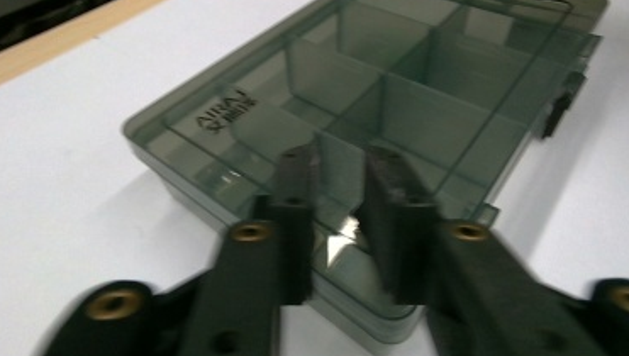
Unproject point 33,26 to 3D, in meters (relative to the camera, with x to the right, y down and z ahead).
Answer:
(-1.276, -0.688, 1.650)

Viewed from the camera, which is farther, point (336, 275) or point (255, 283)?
point (336, 275)

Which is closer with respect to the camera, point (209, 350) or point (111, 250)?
point (209, 350)

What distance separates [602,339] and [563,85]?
14.7cm

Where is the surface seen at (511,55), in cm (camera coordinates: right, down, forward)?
(9.5, -5.9, 17.7)

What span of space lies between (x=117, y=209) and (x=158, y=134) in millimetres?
50

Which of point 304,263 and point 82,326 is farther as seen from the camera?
point 304,263

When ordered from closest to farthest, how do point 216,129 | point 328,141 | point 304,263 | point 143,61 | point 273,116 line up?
point 304,263, point 328,141, point 273,116, point 216,129, point 143,61

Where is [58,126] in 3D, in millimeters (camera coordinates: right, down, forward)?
(-161, -32, 229)

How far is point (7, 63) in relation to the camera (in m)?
0.32

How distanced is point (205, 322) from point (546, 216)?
16.4 centimetres

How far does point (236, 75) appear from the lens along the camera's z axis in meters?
0.18

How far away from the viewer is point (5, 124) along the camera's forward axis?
0.23 meters

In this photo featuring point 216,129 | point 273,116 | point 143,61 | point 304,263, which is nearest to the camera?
point 304,263

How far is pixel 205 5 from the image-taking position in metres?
0.32

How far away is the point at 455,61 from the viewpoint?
7.76 inches

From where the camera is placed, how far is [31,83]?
0.26m

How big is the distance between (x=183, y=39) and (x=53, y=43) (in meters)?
0.15

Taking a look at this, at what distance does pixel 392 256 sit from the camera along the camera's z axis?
84 millimetres

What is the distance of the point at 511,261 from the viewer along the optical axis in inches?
2.60

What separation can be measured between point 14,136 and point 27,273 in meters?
0.11

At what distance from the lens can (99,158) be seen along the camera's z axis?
0.21m

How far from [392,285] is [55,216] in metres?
0.18
